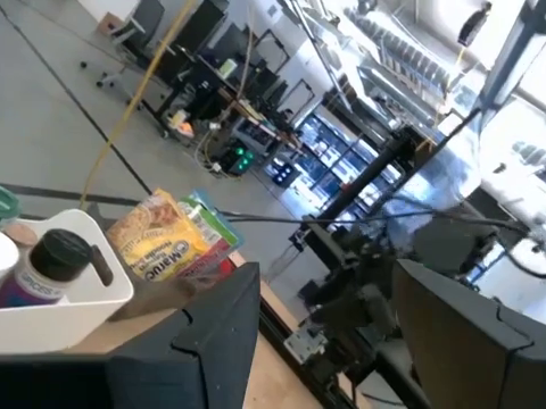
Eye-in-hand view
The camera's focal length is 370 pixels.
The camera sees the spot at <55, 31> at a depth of 4476 millimetres.
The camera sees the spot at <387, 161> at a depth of 1158 millimetres.
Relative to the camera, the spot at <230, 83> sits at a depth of 4609 millimetres.
